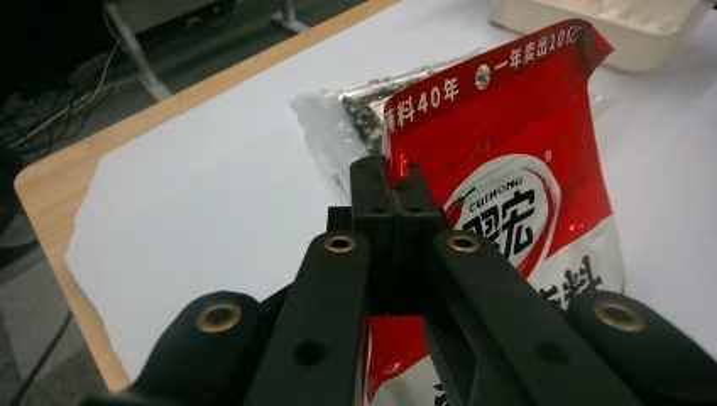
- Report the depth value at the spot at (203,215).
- The depth is 12.7 in.
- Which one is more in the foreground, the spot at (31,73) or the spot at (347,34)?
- The spot at (347,34) is the nearer one.
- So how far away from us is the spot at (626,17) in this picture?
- The depth is 16.2 in.
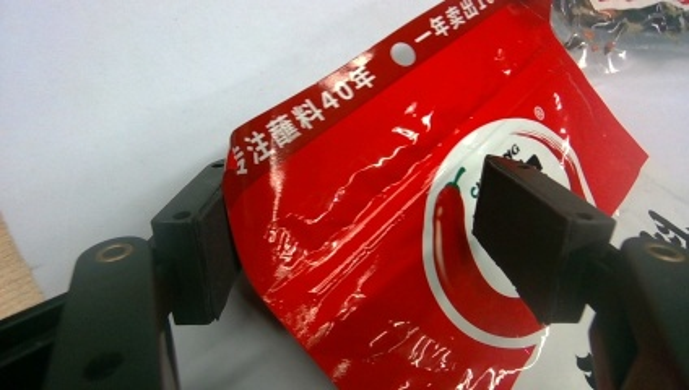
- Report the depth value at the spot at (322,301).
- The depth is 3.4 in.
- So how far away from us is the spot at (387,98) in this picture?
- The depth is 4.1 in.
